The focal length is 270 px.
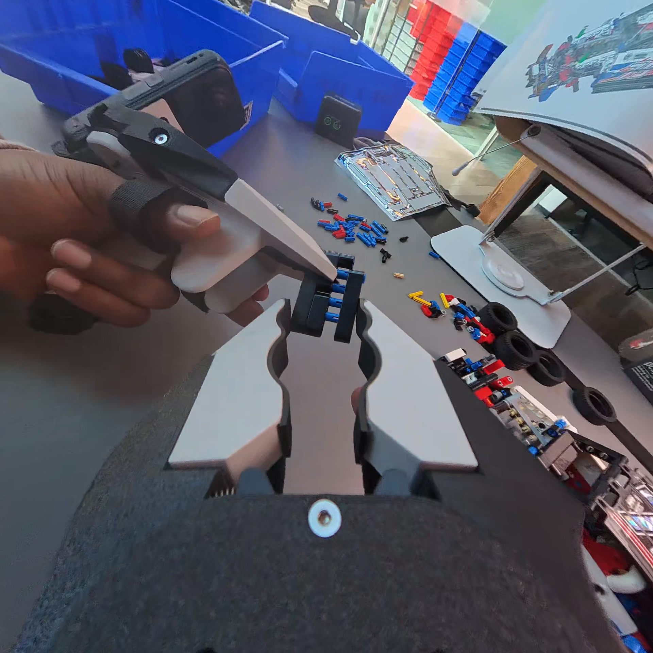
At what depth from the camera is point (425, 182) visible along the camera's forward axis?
506 millimetres

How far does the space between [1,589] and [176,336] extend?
5.66 inches

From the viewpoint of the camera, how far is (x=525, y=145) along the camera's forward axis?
323 mm

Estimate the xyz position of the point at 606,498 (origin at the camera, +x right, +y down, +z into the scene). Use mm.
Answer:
(177, 109, 174)

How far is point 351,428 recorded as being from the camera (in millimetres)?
216

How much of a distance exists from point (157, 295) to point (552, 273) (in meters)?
2.932

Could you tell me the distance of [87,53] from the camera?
336mm

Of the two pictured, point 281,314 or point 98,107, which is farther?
point 98,107

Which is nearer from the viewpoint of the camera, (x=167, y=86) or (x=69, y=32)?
(x=167, y=86)

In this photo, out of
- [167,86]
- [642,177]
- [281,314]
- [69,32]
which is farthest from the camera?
[69,32]

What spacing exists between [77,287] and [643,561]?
0.336 m

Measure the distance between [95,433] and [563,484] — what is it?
295 mm

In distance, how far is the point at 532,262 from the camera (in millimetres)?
2262

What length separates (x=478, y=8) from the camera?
3260 mm

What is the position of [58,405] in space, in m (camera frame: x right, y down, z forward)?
(-0.160, 0.047, 0.163)

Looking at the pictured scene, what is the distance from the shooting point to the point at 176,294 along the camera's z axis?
0.161 meters

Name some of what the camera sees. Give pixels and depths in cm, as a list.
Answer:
- instruction booklet [583, 63]: 27.1 cm
- sticker sheet [388, 180]: 46.8 cm

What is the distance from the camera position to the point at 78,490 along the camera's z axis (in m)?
0.146
